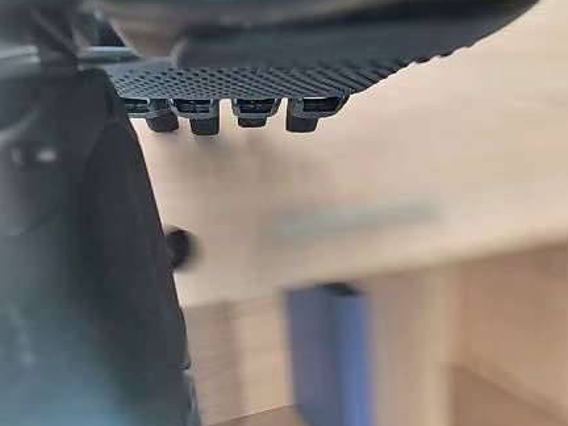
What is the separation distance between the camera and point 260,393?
0.795m

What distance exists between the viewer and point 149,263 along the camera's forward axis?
6.2 centimetres

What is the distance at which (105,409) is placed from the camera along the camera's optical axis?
0.058 m

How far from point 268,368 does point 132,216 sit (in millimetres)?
804

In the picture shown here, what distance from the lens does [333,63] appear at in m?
0.066

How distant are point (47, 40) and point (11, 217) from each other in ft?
0.075

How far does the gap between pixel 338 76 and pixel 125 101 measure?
0.188ft

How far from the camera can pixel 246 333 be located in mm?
772

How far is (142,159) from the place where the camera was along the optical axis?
6.6 centimetres

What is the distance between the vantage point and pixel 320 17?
0.167ft

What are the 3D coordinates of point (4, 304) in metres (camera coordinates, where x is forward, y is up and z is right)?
(0.046, -0.011, -0.035)

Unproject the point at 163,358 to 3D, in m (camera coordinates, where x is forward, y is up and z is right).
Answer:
(0.067, -0.025, -0.021)

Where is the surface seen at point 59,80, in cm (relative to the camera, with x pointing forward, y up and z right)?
(4.7, 1.7, -2.8)

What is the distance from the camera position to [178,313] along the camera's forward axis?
0.077 m

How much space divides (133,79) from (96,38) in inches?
0.85

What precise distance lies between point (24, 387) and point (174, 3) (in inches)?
2.17

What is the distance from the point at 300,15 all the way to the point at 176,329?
5.7cm

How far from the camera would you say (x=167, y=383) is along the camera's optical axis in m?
0.068
